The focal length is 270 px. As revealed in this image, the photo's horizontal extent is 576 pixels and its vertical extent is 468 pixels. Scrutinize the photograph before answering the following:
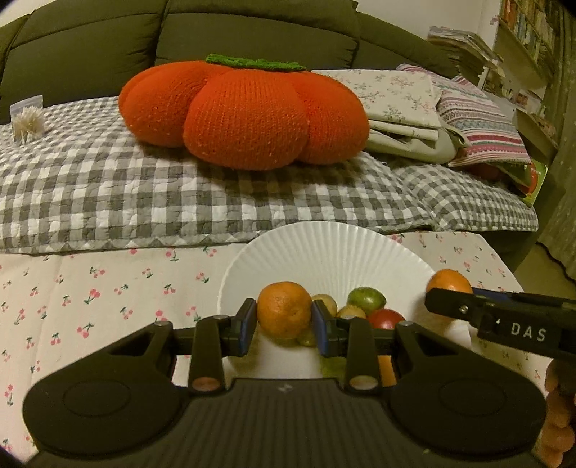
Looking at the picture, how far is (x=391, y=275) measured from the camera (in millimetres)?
253

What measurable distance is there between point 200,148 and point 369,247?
0.20 meters

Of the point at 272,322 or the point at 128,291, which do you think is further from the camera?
the point at 128,291

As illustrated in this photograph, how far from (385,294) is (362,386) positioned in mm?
201

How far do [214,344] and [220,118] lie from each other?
20.9 centimetres

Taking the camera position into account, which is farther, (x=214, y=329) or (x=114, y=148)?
(x=114, y=148)

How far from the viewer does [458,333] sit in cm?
19.1

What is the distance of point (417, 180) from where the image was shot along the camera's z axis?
1.531 feet

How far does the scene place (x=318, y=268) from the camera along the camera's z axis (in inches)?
9.80

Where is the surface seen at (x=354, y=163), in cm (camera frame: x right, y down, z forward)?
(10.6, -11.9, 38.8)

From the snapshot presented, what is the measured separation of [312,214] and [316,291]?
0.10 m

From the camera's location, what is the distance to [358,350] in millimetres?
81

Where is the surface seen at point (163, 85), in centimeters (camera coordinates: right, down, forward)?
(-12.8, -16.7, 22.8)

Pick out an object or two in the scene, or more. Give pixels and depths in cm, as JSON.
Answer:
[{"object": "white fluted plate", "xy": [324, 248], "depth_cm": 25.7}, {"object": "cherry-print cloth", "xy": [108, 288], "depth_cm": 20.4}, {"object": "mandarin", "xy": [284, 310], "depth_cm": 14.6}]

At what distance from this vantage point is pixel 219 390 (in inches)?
2.35

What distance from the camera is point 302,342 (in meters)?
0.19

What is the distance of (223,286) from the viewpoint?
7.35 inches

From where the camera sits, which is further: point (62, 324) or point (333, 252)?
point (333, 252)
